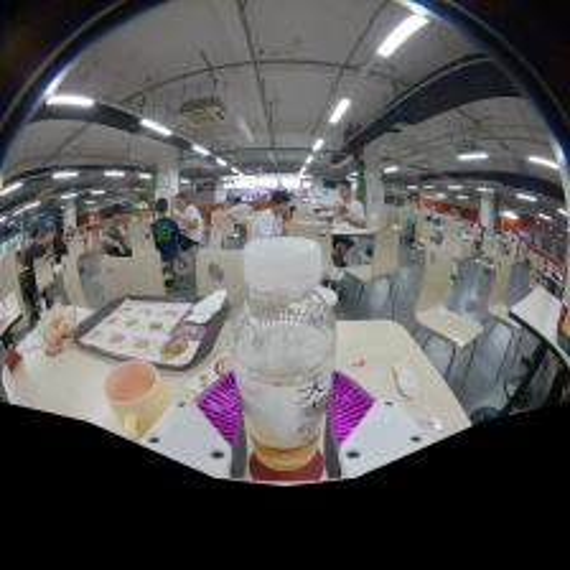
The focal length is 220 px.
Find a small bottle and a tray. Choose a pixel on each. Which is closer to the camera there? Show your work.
Small bottle: pixel (283, 347), depth ≈ 9.0 cm
Tray: pixel (217, 319), depth ≈ 47.5 cm
Depths: 9.0 < 47.5
Answer: small bottle
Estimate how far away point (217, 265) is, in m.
0.753
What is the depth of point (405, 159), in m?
5.841
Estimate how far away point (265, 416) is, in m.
0.103
